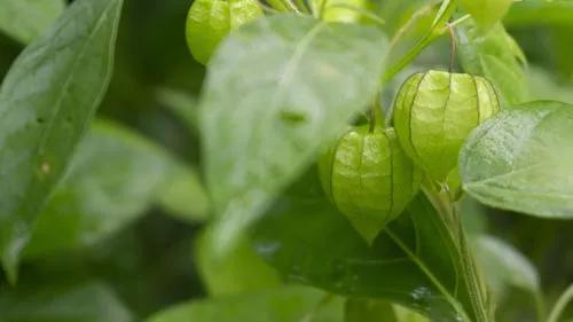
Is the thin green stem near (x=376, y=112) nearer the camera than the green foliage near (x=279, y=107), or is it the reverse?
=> It's the green foliage.
